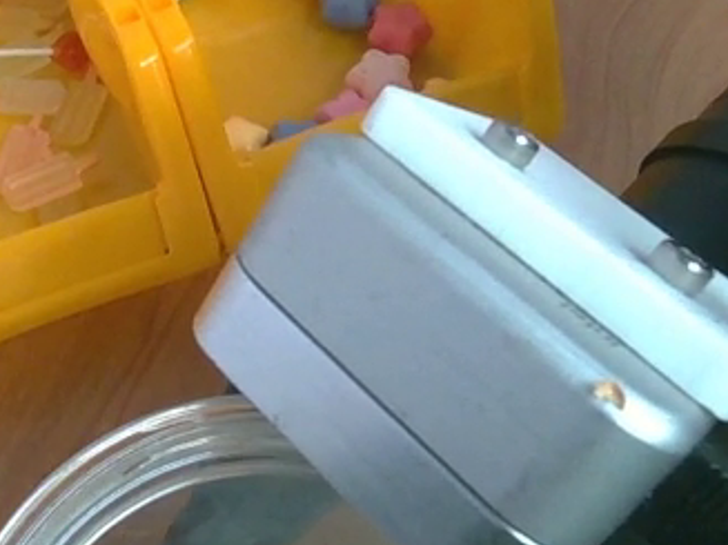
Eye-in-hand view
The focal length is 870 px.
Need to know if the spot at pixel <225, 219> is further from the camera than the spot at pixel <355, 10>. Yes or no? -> No
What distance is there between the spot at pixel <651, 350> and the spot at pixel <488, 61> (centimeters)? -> ~25.0 cm
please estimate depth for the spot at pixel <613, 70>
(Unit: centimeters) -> ~35.1 cm
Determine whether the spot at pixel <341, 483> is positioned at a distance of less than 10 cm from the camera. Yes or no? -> Yes
